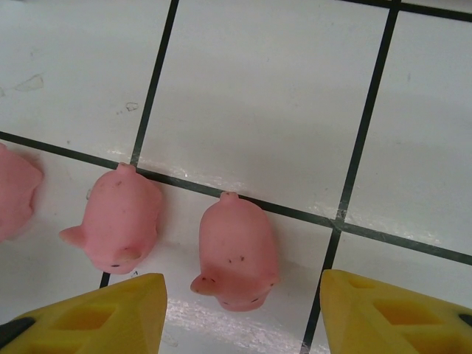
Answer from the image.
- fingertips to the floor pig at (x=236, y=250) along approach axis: 0.02 metres
